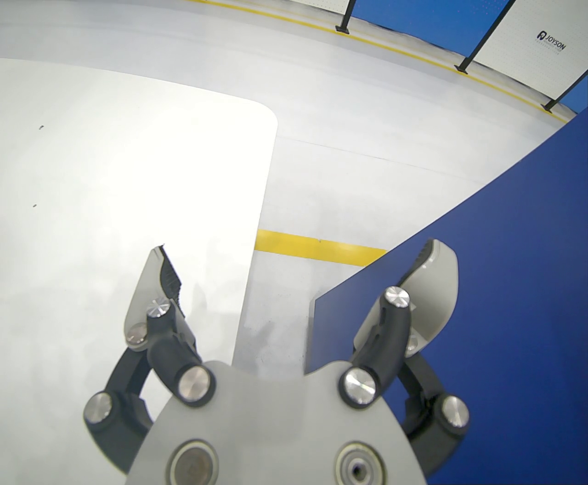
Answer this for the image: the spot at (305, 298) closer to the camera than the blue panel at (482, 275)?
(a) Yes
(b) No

b

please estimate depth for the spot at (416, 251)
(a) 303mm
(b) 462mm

a

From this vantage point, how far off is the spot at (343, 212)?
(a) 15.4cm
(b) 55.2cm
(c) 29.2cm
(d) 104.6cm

d

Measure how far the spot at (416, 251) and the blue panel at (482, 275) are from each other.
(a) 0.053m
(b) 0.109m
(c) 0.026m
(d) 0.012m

b

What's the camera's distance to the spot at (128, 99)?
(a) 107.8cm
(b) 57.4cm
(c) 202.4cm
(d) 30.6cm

d

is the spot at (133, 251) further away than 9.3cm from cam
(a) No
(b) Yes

b

